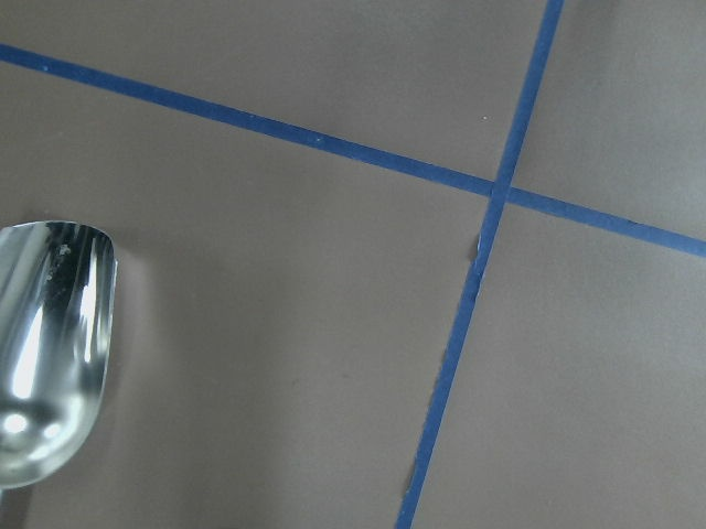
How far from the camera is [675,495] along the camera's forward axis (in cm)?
34.0

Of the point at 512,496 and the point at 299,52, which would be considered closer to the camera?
the point at 299,52

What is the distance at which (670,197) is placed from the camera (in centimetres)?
32.8

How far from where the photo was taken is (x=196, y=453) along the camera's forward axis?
325mm

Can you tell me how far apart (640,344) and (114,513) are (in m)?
0.357

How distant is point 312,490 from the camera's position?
329 millimetres

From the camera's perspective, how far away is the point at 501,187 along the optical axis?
0.323m

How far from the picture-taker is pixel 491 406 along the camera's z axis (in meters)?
0.331

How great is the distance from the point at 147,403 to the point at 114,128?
0.566 ft

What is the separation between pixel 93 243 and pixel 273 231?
4.16 inches

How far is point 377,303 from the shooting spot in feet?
1.062

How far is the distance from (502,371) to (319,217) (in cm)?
15.4

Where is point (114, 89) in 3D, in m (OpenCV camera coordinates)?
(-0.146, -0.105, 0.309)

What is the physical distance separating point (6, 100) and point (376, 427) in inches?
12.00

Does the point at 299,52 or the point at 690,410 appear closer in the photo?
the point at 299,52

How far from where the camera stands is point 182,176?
12.37 inches

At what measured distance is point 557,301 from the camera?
1.079ft

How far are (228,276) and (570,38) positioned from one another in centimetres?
26.1

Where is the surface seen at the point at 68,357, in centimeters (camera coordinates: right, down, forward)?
(-16.8, 5.6, 29.9)

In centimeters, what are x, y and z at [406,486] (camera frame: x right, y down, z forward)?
(3.4, 14.6, 33.2)
